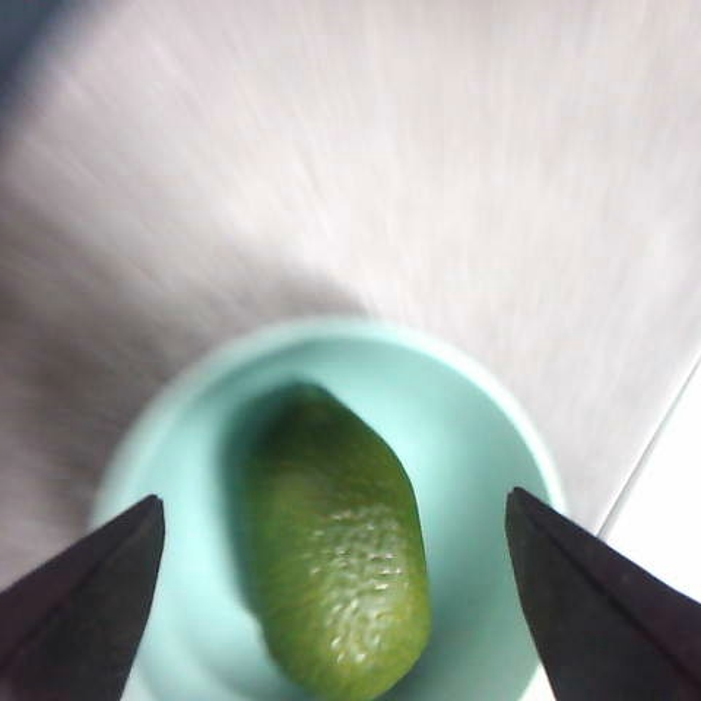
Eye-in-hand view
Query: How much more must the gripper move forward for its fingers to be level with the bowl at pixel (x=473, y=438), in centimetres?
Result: Looks like 7.2 cm.
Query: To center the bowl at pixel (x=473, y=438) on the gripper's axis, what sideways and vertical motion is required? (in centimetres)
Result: It's 4.0 cm to the right and 2.3 cm down.
